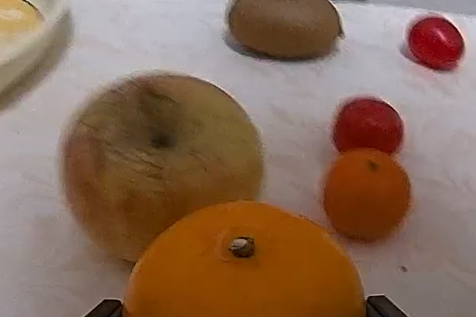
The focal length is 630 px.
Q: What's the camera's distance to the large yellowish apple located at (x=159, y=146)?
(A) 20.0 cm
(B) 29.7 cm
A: A
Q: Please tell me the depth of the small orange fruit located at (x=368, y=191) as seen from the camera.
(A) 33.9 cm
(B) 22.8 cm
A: B
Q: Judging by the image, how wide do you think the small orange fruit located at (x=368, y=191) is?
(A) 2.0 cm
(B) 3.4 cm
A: B
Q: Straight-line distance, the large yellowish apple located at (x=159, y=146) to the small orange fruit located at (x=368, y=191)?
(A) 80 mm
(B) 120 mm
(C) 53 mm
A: A
